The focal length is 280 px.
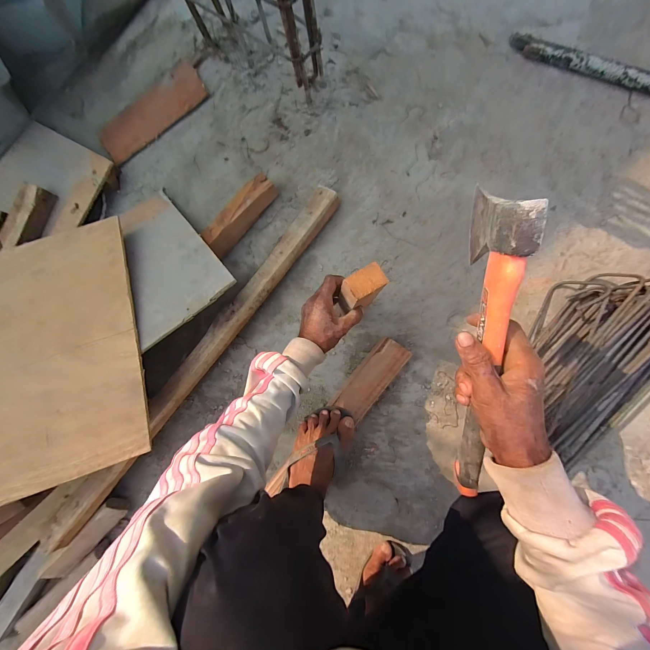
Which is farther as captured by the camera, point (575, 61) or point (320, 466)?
point (575, 61)

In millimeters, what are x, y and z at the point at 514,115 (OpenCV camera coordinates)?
(440, -487, 643)

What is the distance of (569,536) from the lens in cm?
22.7

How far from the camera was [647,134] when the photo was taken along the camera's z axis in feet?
2.006

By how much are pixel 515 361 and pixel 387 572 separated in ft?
1.889

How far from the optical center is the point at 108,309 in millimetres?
547

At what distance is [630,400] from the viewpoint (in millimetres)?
550

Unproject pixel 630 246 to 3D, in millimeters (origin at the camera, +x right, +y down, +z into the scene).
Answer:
(657, -168, 595)

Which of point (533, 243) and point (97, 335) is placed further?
point (97, 335)

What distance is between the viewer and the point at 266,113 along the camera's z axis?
70.3cm

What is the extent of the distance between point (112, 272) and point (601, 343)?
3.103ft

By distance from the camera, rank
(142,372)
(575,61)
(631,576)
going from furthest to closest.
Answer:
(575,61) → (142,372) → (631,576)

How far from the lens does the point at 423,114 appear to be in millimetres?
659

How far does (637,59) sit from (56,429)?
1.438 meters

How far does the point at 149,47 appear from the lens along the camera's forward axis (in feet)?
2.510

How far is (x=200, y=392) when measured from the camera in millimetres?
673

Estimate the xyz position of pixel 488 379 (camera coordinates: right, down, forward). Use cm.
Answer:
(15.2, 5.0, 25.7)

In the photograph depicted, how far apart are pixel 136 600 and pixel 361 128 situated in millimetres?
838

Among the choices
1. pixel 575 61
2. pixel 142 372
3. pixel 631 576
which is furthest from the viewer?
pixel 575 61

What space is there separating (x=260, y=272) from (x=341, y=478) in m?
0.506

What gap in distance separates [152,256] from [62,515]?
59.0 centimetres

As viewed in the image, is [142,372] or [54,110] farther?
[54,110]

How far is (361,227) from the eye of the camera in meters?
0.657
